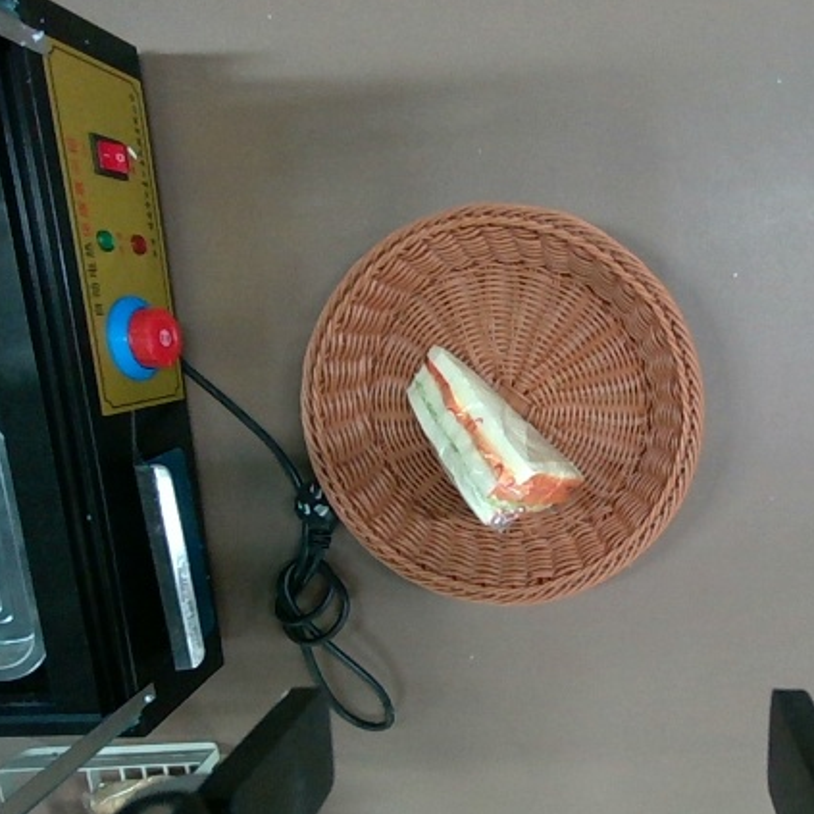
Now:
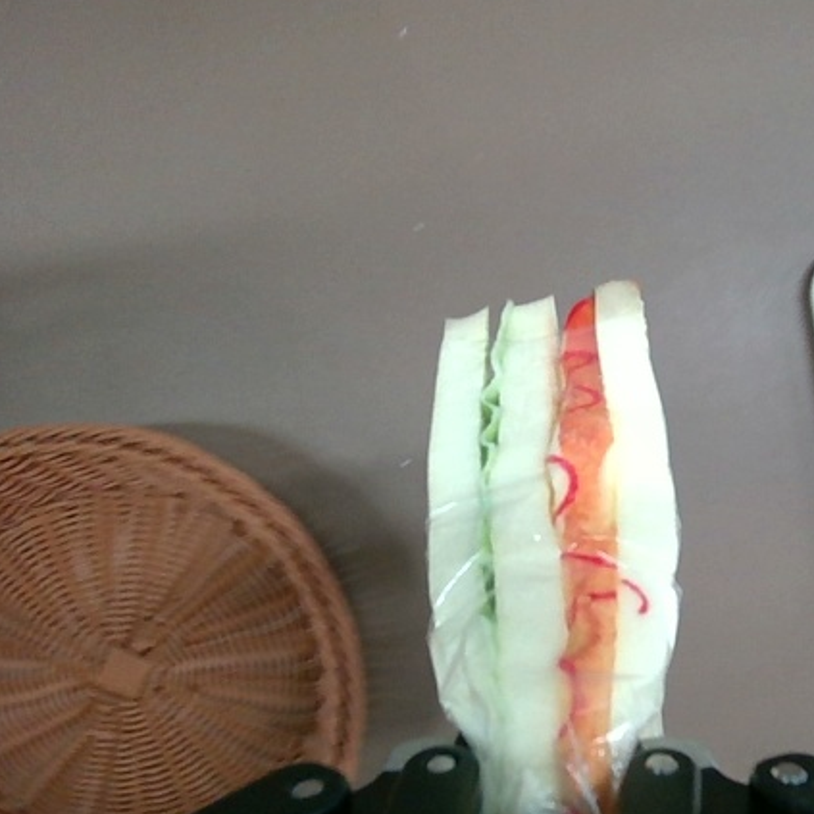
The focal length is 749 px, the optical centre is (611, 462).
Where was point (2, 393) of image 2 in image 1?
[437, 177]
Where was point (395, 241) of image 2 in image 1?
[758, 91]
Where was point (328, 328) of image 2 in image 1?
[693, 156]
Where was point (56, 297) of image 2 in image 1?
[487, 104]
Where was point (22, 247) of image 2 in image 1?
[467, 60]
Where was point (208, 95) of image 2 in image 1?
out of view
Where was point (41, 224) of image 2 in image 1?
[484, 42]
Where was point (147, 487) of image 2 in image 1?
[546, 265]
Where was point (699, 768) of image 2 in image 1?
on the gripper
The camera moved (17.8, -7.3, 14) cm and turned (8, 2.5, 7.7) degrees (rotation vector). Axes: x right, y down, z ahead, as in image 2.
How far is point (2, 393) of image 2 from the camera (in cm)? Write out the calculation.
Match in image 1: (437, 177)
Lens distortion: small
Corrected for the turn = (437, 177) rotated by (-8, -2.5, -7.7) degrees = (381, 315)
Shift in x = 381 - 2 = 379 px
Pixels from centre = 381 - 611 = -230 px
Depth = (focal length × move right - pixels from centre × move ahead) / shift = (749 × 17.8 - (-230) × 14) / 379 = (13332.2 - (-3220)) / 379 = 16552.2 / 379 = 43.7 cm
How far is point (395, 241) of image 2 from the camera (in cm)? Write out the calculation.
Match in image 1: (758, 91)
Lens distortion: small
Corrected for the turn = (758, 91) rotated by (-8, -2.5, -7.7) degrees = (676, 202)
Shift in x = 676 - 395 = 281 px
Pixels from centre = 676 - 611 = 65 px
Depth = (focal length × move right - pixels from centre × move ahead) / shift = (749 × 17.8 - 65 × 14) / 281 = (13332.2 - 910) / 281 = 12422.2 / 281 = 44.2 cm
